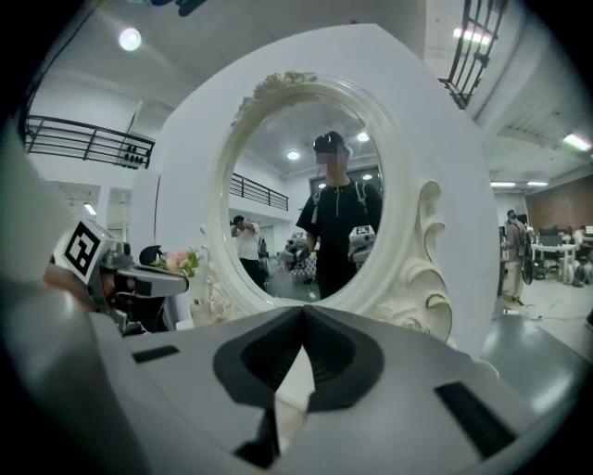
As the crow flies, the surface at (421, 240) to the surface at (174, 226) is eight hundred seventy-one millimetres.
In this photo, of the surface at (233, 287) and the surface at (182, 152), the one closer to the camera is the surface at (233, 287).
The range from the camera to the surface at (421, 240) is one hundred seventy-three millimetres.
Between the surface at (174, 226) and the surface at (427, 211), the object deeper in the scene is the surface at (174, 226).
